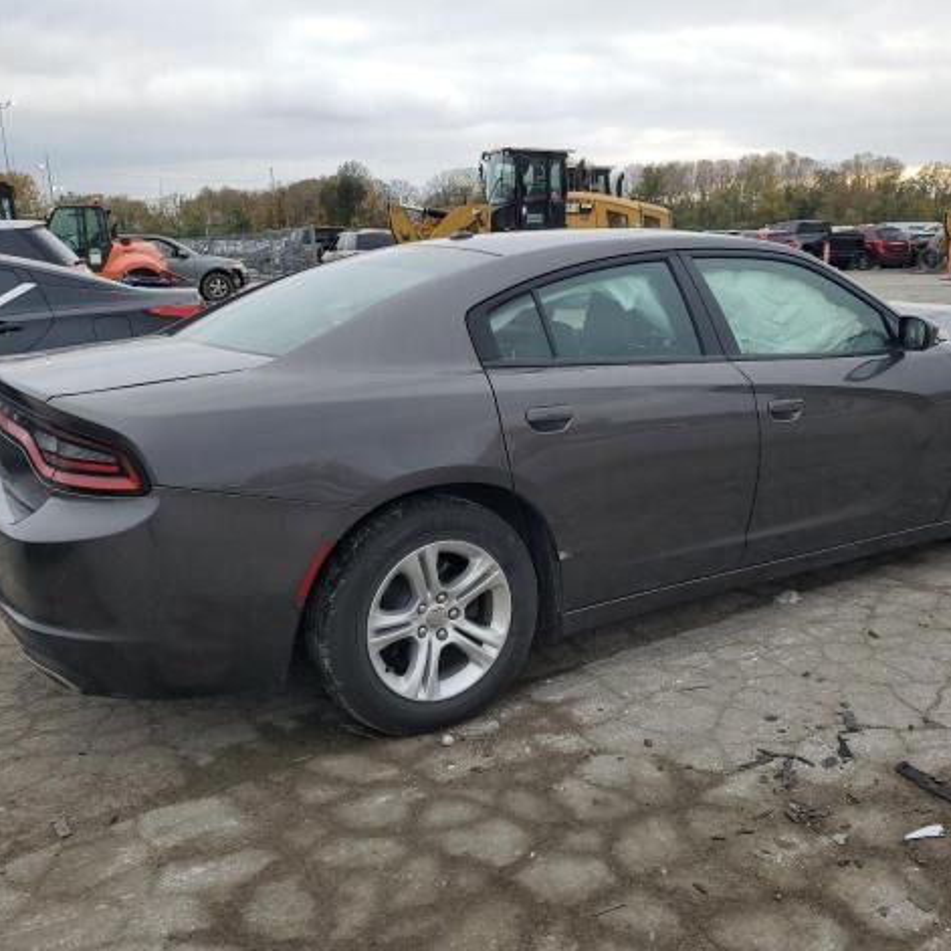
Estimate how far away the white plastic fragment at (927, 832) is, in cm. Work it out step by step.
Edge pixels: (903, 838), (946, 832)
True span ≈ 11.1 cm
Apparent span = √((946 − 903)² + (838 − 832)²) = 43 px
Focal length ≈ 1050 px
Distance = focal length × true span / apparent span = 1050 × 11.1 / 43 = 271.0 cm
